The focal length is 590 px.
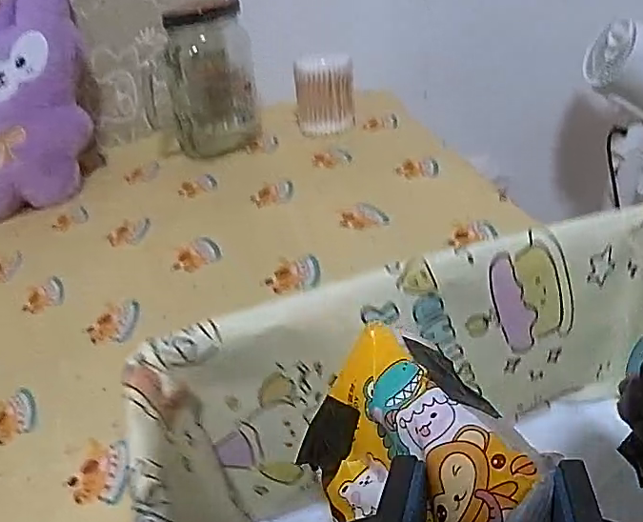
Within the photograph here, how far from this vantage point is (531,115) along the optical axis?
2.454 ft

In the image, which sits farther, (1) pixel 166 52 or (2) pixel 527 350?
(1) pixel 166 52

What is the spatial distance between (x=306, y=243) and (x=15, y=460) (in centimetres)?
22.6

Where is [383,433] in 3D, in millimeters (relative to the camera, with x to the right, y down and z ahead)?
(14, 40, 132)

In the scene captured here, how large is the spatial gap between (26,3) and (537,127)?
65.9 cm

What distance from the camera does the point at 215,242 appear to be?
409mm

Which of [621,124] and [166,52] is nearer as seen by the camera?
[166,52]

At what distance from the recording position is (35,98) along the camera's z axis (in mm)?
484

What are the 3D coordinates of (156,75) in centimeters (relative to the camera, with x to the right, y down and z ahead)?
(-18.9, -20.1, 60.7)

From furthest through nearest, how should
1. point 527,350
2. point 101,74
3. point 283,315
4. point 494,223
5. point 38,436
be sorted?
1. point 101,74
2. point 494,223
3. point 38,436
4. point 527,350
5. point 283,315

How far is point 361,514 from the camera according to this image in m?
0.133

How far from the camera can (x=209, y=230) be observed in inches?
16.80

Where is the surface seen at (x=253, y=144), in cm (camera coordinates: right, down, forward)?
(-6.8, -11.1, 55.9)

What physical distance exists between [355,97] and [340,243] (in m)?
0.314

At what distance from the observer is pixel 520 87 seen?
722 mm

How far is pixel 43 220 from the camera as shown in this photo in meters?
0.496

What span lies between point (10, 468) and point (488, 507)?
0.261 metres

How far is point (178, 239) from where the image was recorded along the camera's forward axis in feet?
1.382

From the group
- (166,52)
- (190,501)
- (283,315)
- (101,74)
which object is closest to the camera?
(190,501)

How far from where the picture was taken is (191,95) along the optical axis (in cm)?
51.4

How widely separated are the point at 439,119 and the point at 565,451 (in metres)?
0.570

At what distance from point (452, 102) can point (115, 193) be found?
42.2 cm
